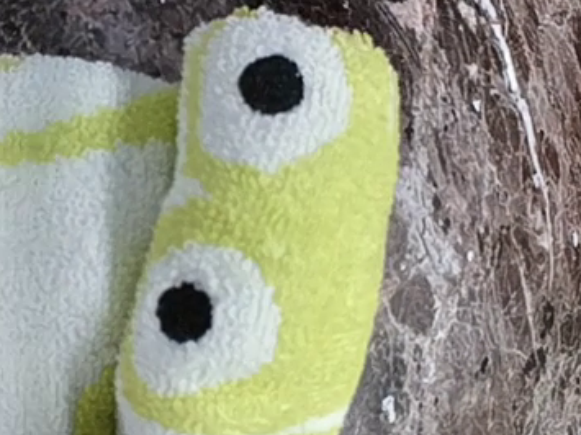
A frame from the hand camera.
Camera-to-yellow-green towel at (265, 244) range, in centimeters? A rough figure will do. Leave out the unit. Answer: 8
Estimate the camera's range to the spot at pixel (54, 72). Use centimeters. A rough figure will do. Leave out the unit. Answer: 8
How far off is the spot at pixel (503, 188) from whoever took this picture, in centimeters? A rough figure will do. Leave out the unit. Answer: 18
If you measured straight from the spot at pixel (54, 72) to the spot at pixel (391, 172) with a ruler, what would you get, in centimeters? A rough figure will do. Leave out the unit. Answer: 6
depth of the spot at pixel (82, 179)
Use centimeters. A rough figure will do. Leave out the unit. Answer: 8
